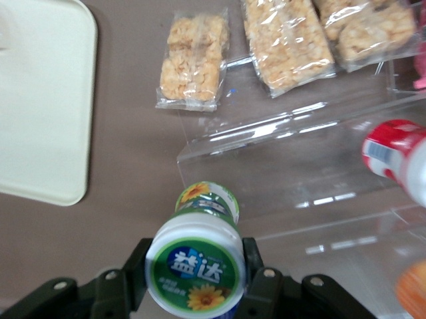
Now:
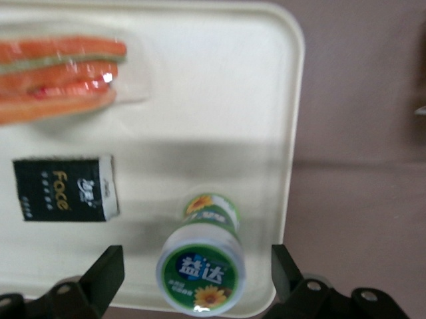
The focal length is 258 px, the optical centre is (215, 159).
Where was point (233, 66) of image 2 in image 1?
[59, 34]
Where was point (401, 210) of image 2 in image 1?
[167, 146]
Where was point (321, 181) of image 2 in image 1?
[116, 119]
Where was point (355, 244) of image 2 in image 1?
[139, 166]
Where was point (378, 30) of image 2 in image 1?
[148, 22]
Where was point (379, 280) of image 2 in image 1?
[156, 194]
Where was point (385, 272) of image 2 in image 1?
[159, 188]
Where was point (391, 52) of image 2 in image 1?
[156, 38]
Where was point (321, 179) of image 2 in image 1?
[117, 118]
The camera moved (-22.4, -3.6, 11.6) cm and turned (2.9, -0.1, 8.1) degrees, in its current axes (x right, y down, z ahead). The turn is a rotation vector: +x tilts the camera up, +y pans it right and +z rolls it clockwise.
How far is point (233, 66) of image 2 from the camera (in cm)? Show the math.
Same point in image 1: (59, 34)
Lens distortion: small
Without the rotation = (59, 34) rotated by (-2.9, 0.1, -8.1) degrees = (48, 72)
Shift in x = 48 − 233 = -185 px
Pixels from centre = 48 − 215 = -167 px
Depth = (focal length × move right − pixels from centre × move ahead) / shift = (258 × (-22.4) − (-167) × 11.6) / (-185) = (-5779.2 − (-1937.2)) / (-185) = -3842 / (-185) = 20.8 cm
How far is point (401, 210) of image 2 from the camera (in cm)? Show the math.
Same point in image 1: (167, 146)
Lens distortion: small
Without the rotation = (167, 146) rotated by (-2.9, 0.1, -8.1) degrees = (167, 166)
Shift in x = 167 − 401 = -234 px
Pixels from centre = 167 − 215 = -48 px
Depth = (focal length × move right − pixels from centre × move ahead) / shift = (258 × (-22.4) − (-48) × 11.6) / (-234) = (-5779.2 − (-556.8)) / (-234) = -5222.4 / (-234) = 22.3 cm
